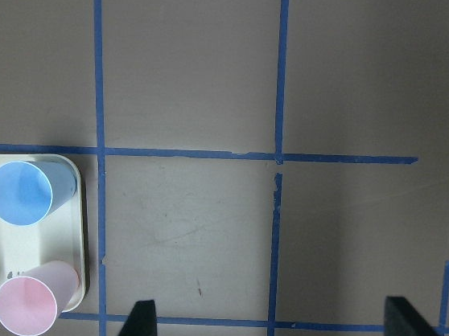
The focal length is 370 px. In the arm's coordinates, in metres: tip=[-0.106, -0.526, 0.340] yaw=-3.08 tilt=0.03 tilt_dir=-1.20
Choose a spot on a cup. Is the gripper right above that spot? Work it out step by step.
Cup: pixel (30, 300)
Spot straight below the gripper: (253, 194)
Gap right in the picture ≈ -0.286 m
Gap up in the picture ≈ -0.126 m
Picture right, in the arm's axes = (cos(yaw), sin(yaw)) = (cos(-3.08), sin(-3.08)) = (-0.998, -0.062)
Picture up, in the arm's axes = (-sin(yaw), cos(yaw)) = (0.062, -0.998)
Move = gap right × picture right + gap up × picture up = -0.286 × (-0.998, -0.062) + (-0.126) × (0.062, -0.998) = (0.278, 0.143) m
Goal = tip + move = (-0.106, -0.526) + (0.278, 0.143) = (0.172, -0.383) m
Distance to move = √(0.278² + 0.143²) = 0.313 m
Lined up (within 0.02 m)? 0.313 ≥ 0.02, so no
